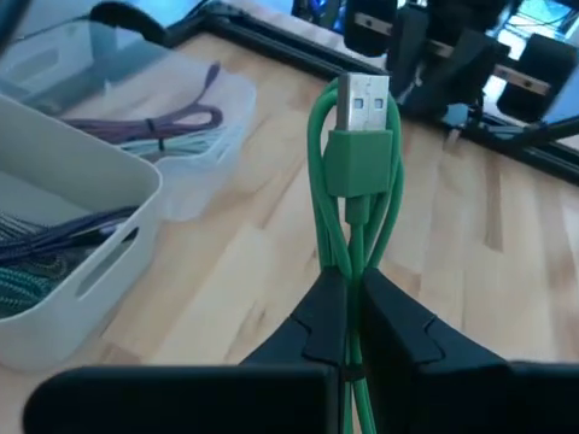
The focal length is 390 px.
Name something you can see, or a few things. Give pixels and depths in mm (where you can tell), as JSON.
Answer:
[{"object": "clear bin", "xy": [157, 121]}, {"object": "white bin", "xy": [36, 277], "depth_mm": 274}, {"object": "green USB cable", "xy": [358, 181]}]

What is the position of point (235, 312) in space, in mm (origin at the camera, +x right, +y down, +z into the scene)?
(-41, 75, 307)

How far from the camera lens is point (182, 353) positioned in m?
0.28

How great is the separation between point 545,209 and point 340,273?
50.4 centimetres

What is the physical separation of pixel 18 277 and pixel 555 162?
0.64 metres

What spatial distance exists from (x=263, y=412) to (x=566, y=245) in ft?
1.74

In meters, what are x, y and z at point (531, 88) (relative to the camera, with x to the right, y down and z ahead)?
(0.185, -0.099, 0.286)

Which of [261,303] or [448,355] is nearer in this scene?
[448,355]

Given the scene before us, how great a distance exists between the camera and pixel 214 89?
41.1cm

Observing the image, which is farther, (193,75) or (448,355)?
(193,75)

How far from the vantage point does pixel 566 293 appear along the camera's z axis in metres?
0.39

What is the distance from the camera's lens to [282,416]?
3.6 cm

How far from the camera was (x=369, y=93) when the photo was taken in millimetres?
96

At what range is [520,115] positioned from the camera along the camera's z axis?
0.992 ft

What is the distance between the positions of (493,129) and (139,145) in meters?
0.48

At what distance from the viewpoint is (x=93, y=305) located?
0.26 m

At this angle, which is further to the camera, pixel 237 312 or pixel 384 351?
pixel 237 312

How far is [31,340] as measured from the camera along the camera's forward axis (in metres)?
0.22
